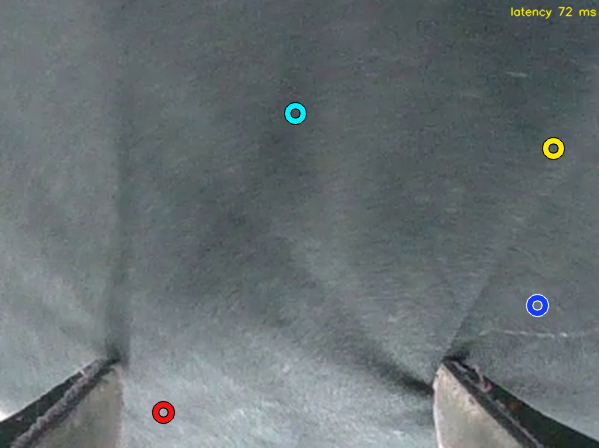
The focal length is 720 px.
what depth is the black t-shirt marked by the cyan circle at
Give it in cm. The depth is 11.1 cm.
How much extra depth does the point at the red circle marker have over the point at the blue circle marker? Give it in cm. Around 3.2 cm deeper.
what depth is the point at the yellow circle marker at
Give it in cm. I'd estimate 11.2 cm.
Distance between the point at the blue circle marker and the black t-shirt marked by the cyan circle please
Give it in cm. My estimate is 5.8 cm.
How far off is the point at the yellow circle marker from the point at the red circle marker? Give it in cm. It's about 10.3 cm.
